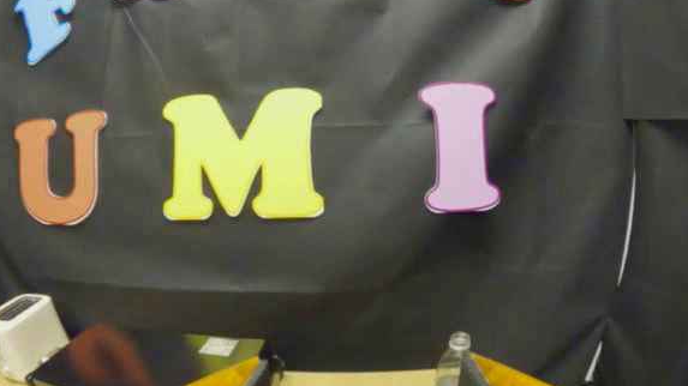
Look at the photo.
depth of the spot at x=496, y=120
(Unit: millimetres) 718
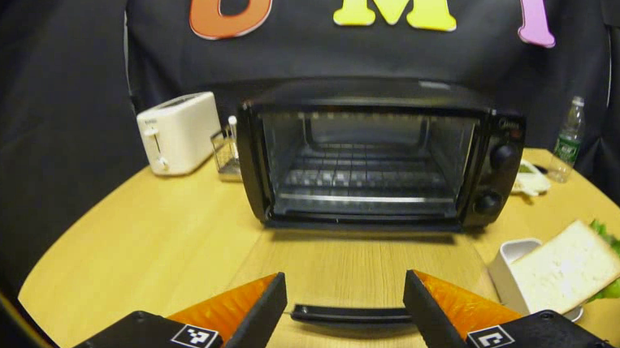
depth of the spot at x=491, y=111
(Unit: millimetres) 214
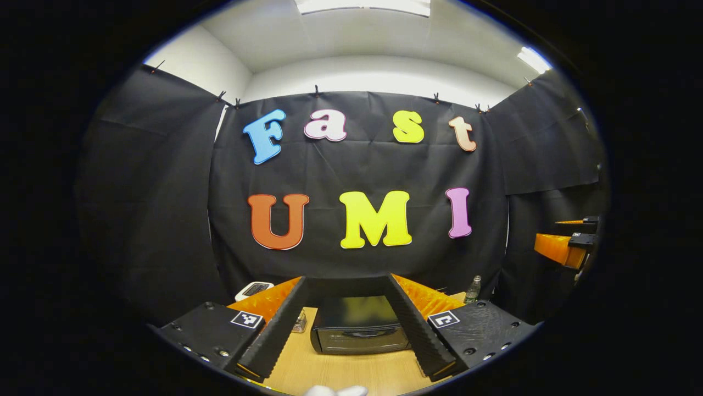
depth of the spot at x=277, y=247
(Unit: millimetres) 710
